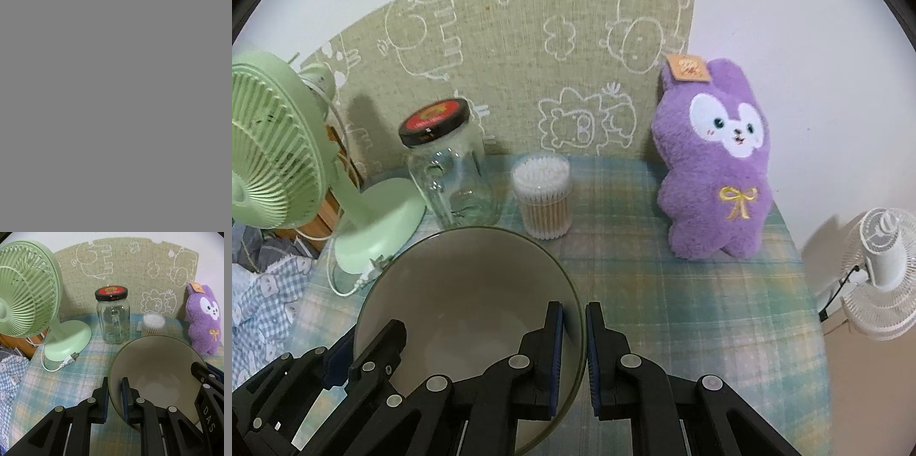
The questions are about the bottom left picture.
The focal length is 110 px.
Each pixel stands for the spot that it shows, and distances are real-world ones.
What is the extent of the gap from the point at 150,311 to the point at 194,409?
0.325 m

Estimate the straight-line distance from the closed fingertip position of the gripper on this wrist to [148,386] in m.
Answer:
0.052

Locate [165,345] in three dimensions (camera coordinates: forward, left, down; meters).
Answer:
(0.135, -0.075, 0.001)

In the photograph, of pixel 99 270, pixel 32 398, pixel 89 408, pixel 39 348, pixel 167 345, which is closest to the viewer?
pixel 89 408

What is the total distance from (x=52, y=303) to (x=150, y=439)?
0.646 ft

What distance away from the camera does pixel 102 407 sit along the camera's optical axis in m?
0.067

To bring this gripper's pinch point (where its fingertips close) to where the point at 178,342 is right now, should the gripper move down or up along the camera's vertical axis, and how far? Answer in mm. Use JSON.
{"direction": "up", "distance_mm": 49}

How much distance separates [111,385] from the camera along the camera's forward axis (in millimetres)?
96

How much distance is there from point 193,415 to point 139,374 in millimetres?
96

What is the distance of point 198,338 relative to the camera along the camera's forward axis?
0.719 feet

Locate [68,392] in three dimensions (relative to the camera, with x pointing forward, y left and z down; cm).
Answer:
(20.5, 9.8, 10.7)

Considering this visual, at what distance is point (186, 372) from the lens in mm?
117

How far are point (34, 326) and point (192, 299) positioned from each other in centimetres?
37.9

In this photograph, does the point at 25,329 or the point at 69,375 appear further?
the point at 69,375

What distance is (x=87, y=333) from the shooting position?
0.312 meters

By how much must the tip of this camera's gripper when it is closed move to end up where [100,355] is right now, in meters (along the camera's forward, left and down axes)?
(0.139, 0.032, -0.015)

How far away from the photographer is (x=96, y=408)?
0.067 metres

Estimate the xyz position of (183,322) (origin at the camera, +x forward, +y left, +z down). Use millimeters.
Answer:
(319, -262, -85)

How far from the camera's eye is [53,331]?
10.69 inches

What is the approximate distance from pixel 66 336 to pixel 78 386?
158mm

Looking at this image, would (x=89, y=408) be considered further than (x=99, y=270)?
No

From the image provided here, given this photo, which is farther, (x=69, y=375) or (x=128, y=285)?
(x=128, y=285)

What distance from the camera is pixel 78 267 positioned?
252 mm

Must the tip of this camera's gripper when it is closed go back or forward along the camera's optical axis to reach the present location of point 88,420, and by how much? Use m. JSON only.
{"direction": "back", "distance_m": 0.074}

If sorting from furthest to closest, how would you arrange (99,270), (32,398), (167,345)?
(99,270) → (32,398) → (167,345)

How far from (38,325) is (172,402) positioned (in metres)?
0.254

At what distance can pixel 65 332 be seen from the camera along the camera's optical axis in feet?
1.015
